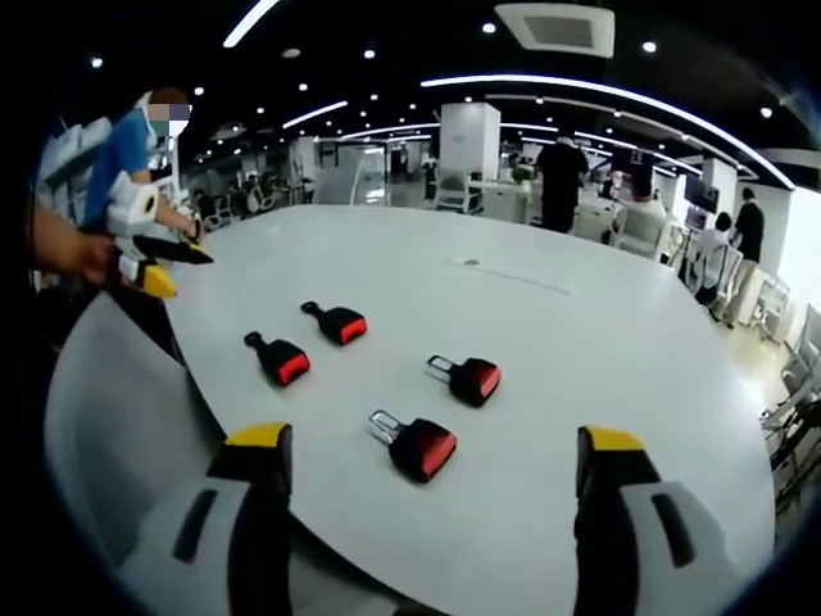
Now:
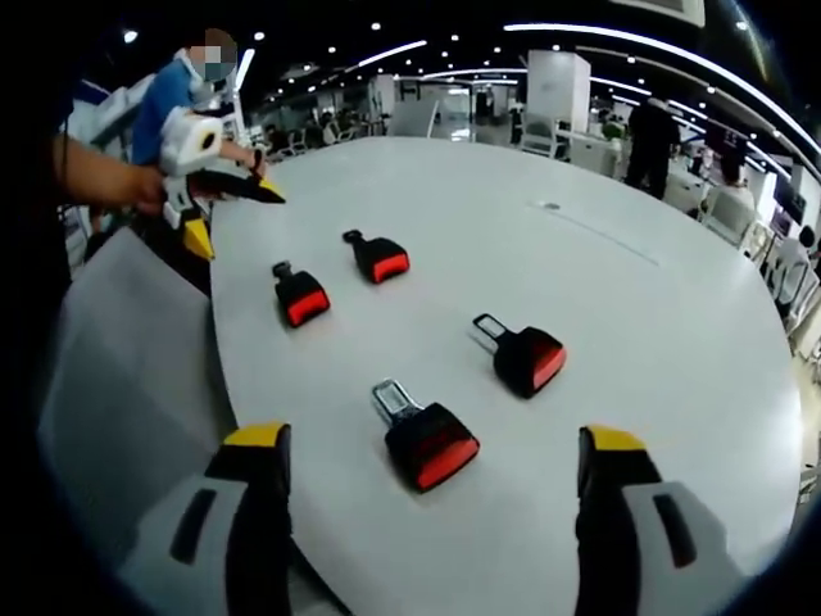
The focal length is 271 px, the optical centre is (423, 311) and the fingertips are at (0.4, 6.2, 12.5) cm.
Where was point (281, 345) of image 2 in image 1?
[274, 402]
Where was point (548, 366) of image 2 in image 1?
[488, 382]
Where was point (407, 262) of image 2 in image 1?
[365, 325]
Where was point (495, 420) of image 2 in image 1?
[461, 425]
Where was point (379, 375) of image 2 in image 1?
[367, 410]
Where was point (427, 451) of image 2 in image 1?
[423, 448]
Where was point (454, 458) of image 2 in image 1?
[443, 450]
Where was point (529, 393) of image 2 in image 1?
[479, 403]
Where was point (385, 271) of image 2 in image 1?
[350, 334]
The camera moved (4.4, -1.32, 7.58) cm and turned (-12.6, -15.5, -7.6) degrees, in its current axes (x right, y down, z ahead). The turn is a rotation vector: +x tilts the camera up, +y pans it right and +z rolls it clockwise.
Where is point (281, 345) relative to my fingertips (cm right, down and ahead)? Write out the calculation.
In image 1: (274, 402)
Lens distortion: too large to triangulate
Estimated depth ≈ 25.0 cm
Right of the camera ≈ -14.6 cm
Down from the camera ≈ 3.5 cm
From the fingertips = (right, down, depth) − fingertips = (-14.6, 3.5, 25.0) − (0.4, 6.2, 12.5) = (-15.0, -2.7, 12.5) cm
Would the fingertips close on that exact spot? no
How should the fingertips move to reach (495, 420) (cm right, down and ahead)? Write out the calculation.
In image 1: (461, 425)
Lens distortion: small
With the camera's turn undone = (461, 425) rotated by (12.6, 15.5, 7.6) degrees = (523, 374)
Parallax in y = 374 − 420 = -46 px
Pixels from centre = 374 − 311 = 63 px
Depth = (focal length × move down − pixels from centre × move ahead) / parallax = (271 × (-1.32) − 63 × 7.58) / (-46) = (-357.72 − 477.54) / (-46) = -835.26 / (-46) = 18.2 cm
Right of the camera ≈ 5.3 cm
Down from the camera ≈ 7.9 cm
From the fingertips = (right, down, depth) − fingertips = (5.3, 7.9, 18.2) − (0.4, 6.2, 12.5) = (4.9, 1.7, 5.7) cm
Would the fingertips close on that exact spot? no
